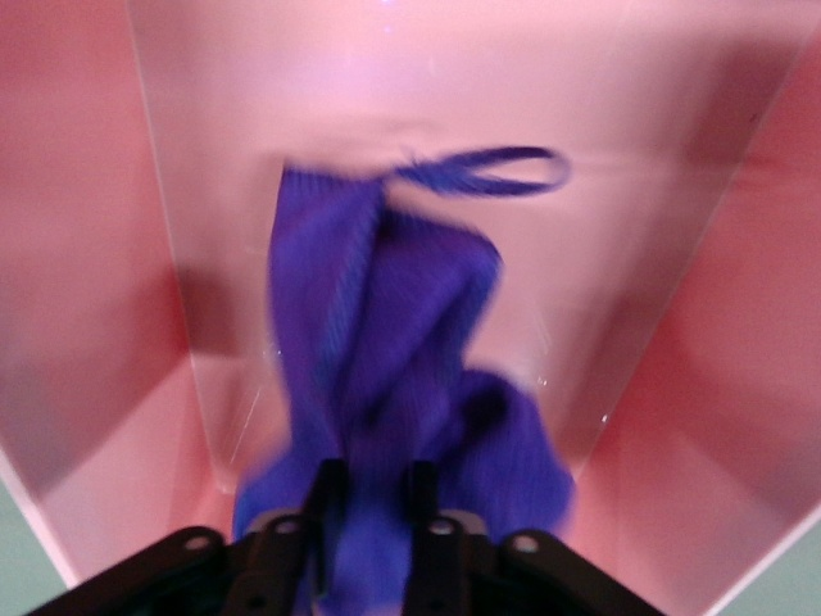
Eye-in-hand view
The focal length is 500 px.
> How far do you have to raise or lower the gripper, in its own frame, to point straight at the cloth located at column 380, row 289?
66 millimetres up
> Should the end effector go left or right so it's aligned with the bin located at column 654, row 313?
right
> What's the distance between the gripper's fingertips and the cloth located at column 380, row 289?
roughly 66 millimetres
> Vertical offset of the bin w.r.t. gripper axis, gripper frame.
51 millimetres up
